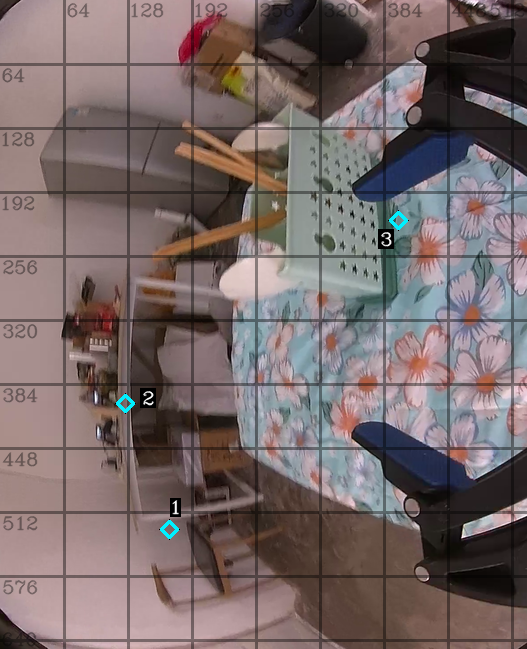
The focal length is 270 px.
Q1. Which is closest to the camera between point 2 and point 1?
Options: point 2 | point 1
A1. point 2

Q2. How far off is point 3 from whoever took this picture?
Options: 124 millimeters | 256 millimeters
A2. 256 millimeters

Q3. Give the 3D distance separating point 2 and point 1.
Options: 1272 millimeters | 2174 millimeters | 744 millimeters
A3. 1272 millimeters

